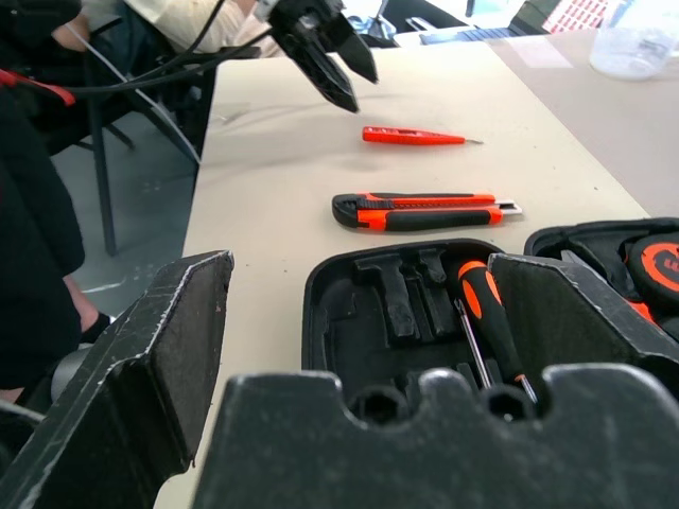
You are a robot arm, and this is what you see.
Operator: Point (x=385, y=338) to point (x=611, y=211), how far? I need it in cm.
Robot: 23.1 cm.
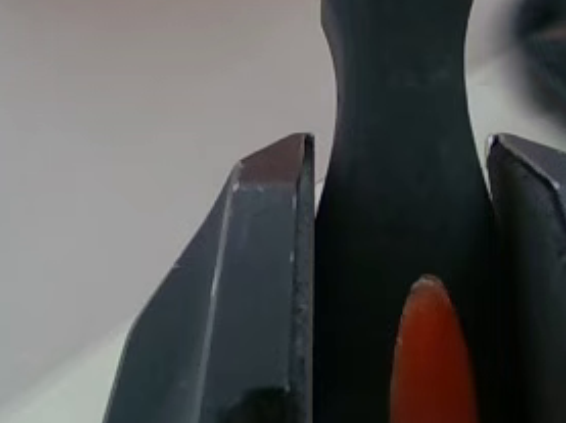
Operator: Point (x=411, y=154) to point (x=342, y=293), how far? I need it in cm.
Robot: 1.7 cm.
